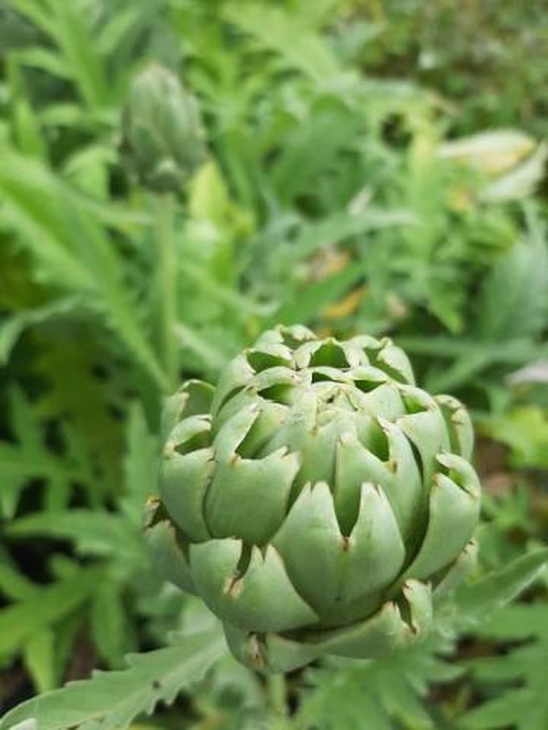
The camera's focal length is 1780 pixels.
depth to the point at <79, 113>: 126.6 centimetres
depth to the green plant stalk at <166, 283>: 100.3 centimetres
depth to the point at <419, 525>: 67.1 centimetres
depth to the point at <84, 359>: 114.5 centimetres
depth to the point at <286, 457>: 65.1 centimetres
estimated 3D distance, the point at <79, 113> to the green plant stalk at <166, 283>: 30.5 centimetres
